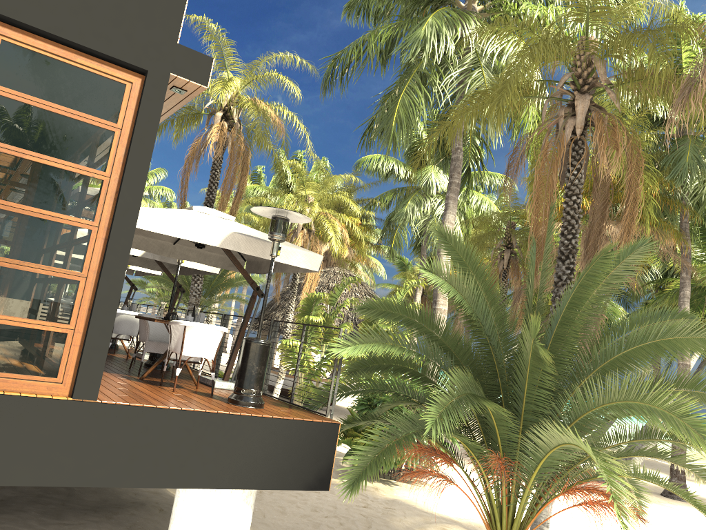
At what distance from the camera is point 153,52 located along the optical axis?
5559 millimetres

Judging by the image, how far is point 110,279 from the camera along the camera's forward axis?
5.28 metres

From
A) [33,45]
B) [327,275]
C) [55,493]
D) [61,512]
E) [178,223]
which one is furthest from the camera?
[327,275]

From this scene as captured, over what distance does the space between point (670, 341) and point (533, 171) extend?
6994 mm

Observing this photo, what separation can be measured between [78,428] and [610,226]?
16.6 m

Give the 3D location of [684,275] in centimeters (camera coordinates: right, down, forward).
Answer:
(1105, 75, 2039)

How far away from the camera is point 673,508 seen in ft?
55.8

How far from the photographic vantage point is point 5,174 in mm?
4955

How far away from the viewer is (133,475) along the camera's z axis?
534 cm

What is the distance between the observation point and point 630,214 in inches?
367

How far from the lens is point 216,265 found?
9452 millimetres

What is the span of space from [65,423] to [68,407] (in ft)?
0.42

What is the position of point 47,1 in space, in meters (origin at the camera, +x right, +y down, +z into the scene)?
(-2.54, -2.09, 5.09)

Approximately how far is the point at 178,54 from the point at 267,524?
6350 millimetres

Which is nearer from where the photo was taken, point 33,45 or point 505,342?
point 33,45

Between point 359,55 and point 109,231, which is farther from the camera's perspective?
point 359,55

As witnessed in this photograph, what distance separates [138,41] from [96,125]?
0.86 m

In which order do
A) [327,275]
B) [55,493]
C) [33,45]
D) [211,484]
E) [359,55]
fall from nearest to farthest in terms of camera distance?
[33,45] → [211,484] → [55,493] → [359,55] → [327,275]

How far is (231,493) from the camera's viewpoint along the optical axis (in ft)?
19.6

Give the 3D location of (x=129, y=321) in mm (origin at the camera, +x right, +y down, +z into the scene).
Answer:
(-3560, 1080, 9727)

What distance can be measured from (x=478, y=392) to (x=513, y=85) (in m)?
4.50

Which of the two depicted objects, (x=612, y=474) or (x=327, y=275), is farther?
(x=327, y=275)

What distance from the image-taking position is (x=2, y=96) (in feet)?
16.3
